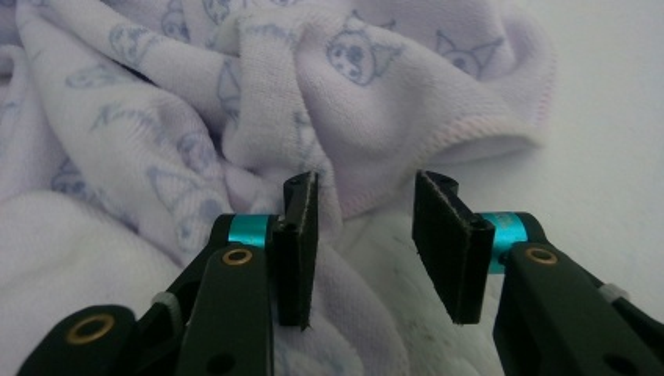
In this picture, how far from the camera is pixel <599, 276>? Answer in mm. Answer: Roughly 102 mm.
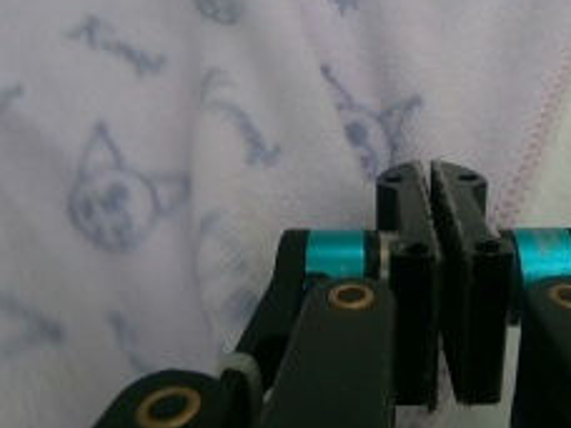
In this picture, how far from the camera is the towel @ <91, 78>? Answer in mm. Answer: Roughly 128 mm.
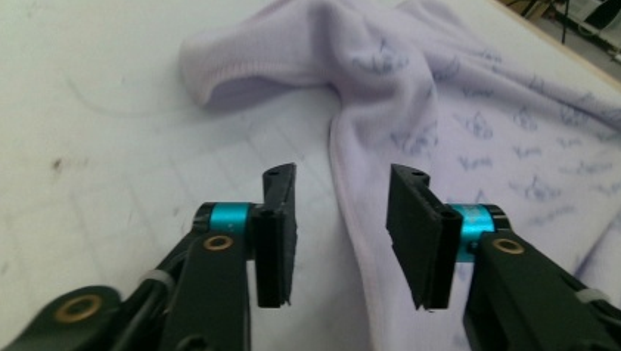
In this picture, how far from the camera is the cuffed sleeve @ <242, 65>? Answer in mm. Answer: Roughly 171 mm.
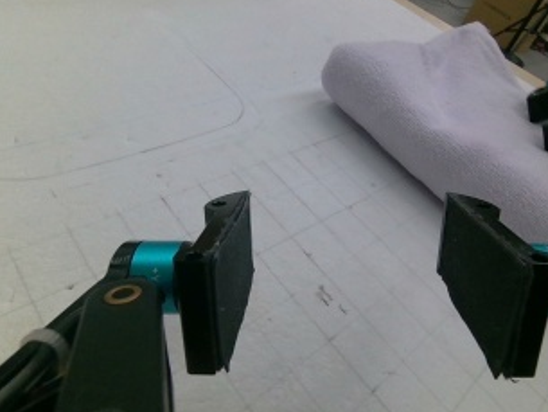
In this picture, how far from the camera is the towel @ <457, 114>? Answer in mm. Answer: Roughly 241 mm.
